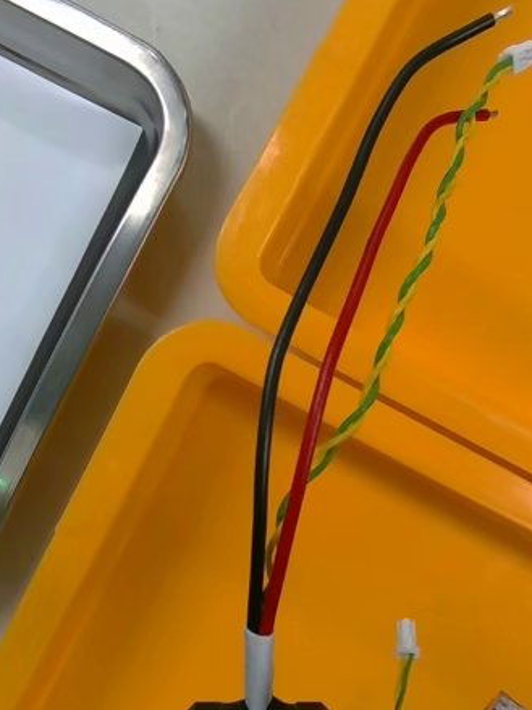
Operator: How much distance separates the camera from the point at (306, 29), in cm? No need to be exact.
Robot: Approximately 29 centimetres
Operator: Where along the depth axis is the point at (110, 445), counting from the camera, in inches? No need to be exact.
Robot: Approximately 9 inches
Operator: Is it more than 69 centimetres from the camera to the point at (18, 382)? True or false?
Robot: False
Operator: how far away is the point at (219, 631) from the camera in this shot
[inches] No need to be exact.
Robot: Approximately 11 inches
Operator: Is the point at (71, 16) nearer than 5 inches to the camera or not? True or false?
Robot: False
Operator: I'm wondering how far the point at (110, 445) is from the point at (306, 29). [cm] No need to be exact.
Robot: Approximately 20 centimetres
